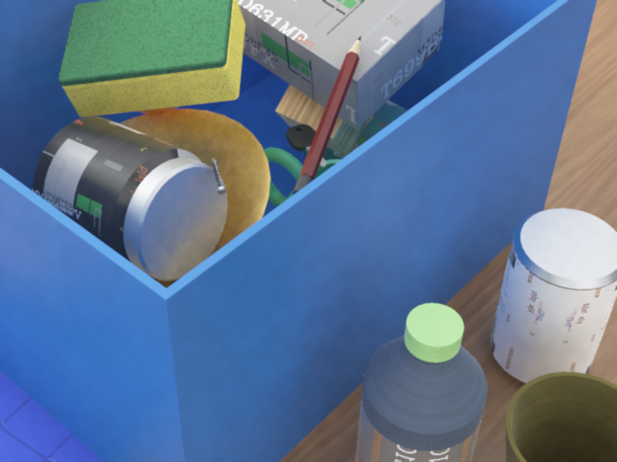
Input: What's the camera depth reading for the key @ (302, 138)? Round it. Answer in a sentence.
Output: The camera sees the key @ (302, 138) at a depth of 0.70m.
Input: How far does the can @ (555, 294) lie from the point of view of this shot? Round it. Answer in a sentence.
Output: In this image, the depth of the can @ (555, 294) is roughly 0.62m.
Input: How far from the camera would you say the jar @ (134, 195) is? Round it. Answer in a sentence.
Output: The camera depth at the jar @ (134, 195) is 0.58m.
